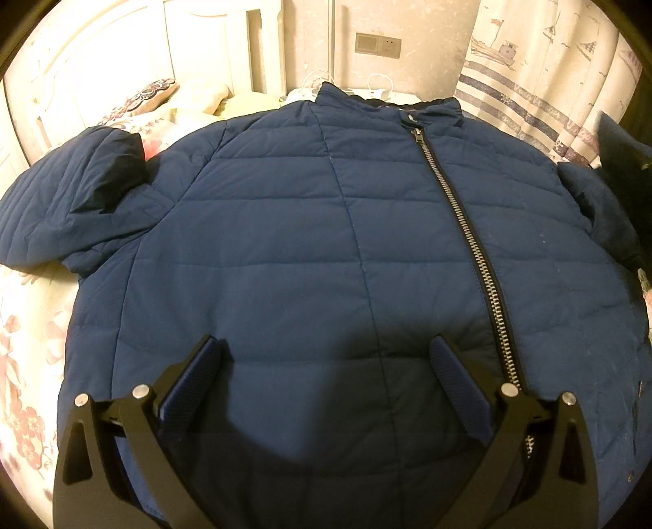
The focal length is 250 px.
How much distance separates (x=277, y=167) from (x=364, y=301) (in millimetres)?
120

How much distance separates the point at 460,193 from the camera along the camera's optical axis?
0.535ft

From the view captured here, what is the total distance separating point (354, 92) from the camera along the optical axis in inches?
29.54

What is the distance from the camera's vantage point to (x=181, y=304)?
0.359ft

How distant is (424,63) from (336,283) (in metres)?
1.072

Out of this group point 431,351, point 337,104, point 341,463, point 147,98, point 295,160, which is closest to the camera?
point 341,463

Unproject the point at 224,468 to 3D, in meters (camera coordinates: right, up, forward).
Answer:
(-0.040, -0.081, 0.070)

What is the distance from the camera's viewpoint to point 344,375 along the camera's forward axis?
0.096 meters

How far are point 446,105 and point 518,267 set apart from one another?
0.729ft

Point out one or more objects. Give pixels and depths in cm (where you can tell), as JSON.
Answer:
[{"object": "white nightstand", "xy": [406, 99]}, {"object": "floral sheet", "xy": [25, 366]}, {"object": "navy blue quilted jacket", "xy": [326, 244], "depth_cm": 13.2}, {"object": "patterned curtain", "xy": [542, 81]}, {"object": "silver zipper", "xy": [472, 242], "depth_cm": 13.7}]

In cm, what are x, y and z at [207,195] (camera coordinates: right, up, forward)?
(-8.2, 5.1, 15.6)

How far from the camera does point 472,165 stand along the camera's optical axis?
0.187 m

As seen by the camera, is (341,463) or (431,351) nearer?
(341,463)

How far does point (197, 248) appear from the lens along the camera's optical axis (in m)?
0.129

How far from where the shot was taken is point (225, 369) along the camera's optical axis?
3.83 inches

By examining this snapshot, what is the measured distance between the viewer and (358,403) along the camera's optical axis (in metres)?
0.090

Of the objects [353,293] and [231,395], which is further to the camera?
[353,293]

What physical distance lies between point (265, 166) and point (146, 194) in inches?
3.94
